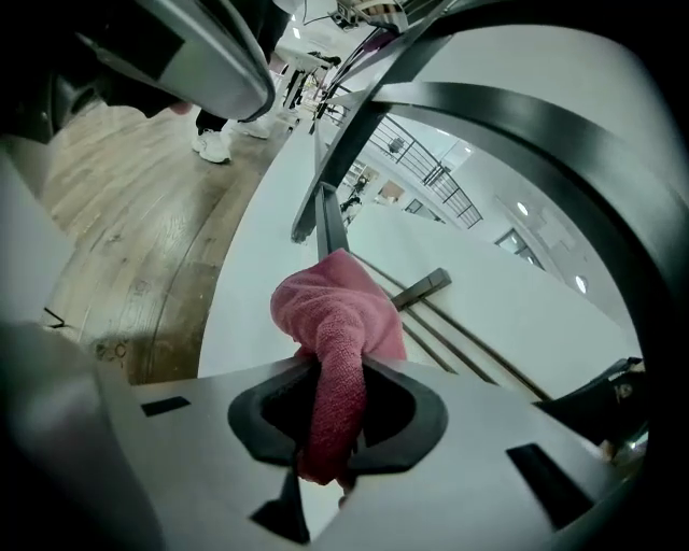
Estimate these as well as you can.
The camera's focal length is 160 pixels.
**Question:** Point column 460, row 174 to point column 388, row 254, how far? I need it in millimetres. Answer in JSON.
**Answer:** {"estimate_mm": 6011}

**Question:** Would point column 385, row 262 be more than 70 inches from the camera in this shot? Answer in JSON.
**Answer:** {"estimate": true}

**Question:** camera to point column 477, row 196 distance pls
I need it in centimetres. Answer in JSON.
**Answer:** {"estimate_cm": 583.3}

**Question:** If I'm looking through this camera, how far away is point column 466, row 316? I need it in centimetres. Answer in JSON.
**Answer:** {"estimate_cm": 128.1}

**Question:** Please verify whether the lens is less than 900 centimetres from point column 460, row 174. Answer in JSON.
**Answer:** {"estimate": true}

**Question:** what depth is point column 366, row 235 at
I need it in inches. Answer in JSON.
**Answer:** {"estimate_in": 122.2}

